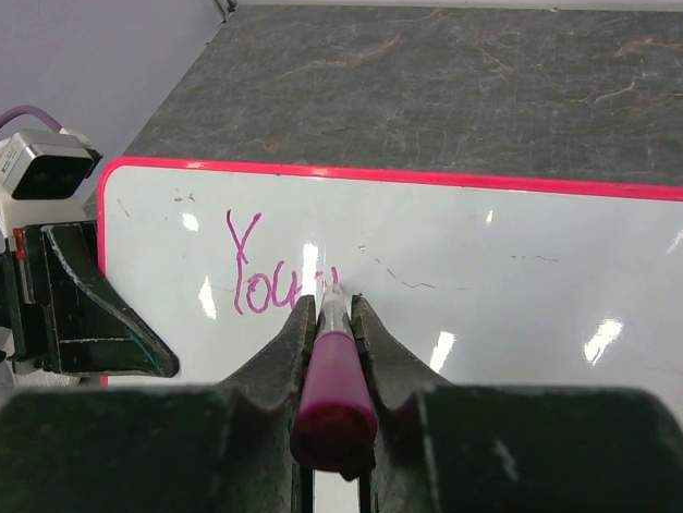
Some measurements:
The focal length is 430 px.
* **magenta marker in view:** Yes.
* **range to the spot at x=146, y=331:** 27.2 cm.
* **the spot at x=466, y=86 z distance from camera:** 47.5 cm.
